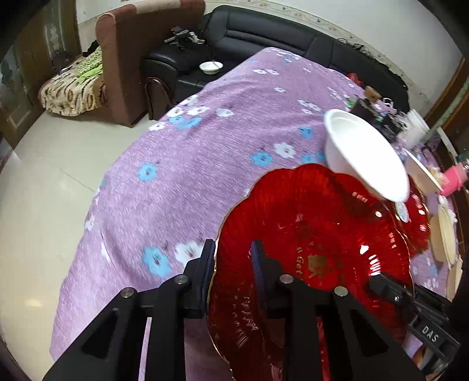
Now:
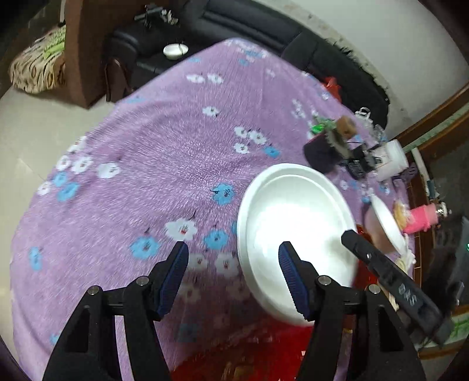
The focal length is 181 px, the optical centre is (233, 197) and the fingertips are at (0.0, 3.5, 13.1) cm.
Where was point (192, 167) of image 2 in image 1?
[282, 117]
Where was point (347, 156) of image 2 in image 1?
[378, 118]
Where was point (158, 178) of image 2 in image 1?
[262, 120]
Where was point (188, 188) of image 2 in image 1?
[283, 127]
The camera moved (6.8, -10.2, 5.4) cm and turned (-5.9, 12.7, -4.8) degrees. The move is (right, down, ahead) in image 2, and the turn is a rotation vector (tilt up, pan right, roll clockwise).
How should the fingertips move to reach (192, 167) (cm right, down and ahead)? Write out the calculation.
In image 1: (282, 117)
Lens distortion: too large to triangulate
Depth by eye: about 17.2 cm
Right of the camera: about -4.1 cm
Down from the camera: about -2.9 cm
From the fingertips = (right, down, depth) - fingertips = (-4.1, -2.9, 17.2) - (0.0, 3.5, 13.1) = (-4.1, -6.4, 4.1) cm
If I closed now, would that point be between the fingertips? no
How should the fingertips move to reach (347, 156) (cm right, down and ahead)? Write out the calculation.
In image 1: (378, 118)
Lens distortion: too large to triangulate
Depth by eye: about 22.7 cm
Right of the camera: about 17.1 cm
Down from the camera: about -6.2 cm
From the fingertips = (right, down, depth) - fingertips = (17.1, -6.2, 22.7) - (0.0, 3.5, 13.1) = (17.1, -9.7, 9.6) cm
If I closed now, would that point be between the fingertips? no
